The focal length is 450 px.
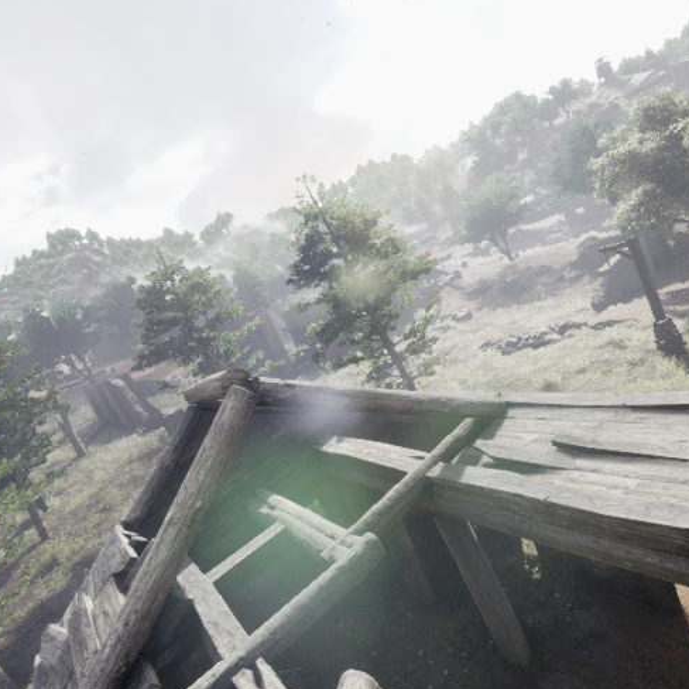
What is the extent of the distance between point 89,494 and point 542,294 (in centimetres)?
3566

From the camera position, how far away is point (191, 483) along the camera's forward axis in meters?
5.82

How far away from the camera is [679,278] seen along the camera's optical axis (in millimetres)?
30410

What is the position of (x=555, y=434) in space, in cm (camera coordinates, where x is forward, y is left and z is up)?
(745, -347, -147)

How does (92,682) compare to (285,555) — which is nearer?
(92,682)

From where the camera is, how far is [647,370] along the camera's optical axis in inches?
692

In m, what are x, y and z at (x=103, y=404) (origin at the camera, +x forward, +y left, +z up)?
(40.93, 21.70, -5.40)

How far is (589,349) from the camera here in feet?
69.1

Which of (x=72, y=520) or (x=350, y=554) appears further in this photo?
(x=72, y=520)

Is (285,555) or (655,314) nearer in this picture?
(285,555)

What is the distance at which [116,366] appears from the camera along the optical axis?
77.4 meters

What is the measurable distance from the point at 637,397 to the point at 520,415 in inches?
76.6

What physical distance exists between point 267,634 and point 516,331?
1085 inches

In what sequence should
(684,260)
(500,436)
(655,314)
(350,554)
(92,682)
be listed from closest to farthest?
(92,682) < (350,554) < (500,436) < (655,314) < (684,260)

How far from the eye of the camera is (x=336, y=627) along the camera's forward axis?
11400 millimetres

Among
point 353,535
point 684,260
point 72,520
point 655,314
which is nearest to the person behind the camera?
point 353,535

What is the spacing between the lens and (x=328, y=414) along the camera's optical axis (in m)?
12.3

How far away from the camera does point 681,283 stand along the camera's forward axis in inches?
1177

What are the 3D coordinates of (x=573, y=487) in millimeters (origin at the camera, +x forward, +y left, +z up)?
(5903, -2976, -1858)

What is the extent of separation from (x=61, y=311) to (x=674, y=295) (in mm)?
68127

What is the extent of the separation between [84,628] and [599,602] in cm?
970

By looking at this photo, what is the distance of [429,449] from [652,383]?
31.6 feet

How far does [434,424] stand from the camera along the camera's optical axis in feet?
37.3
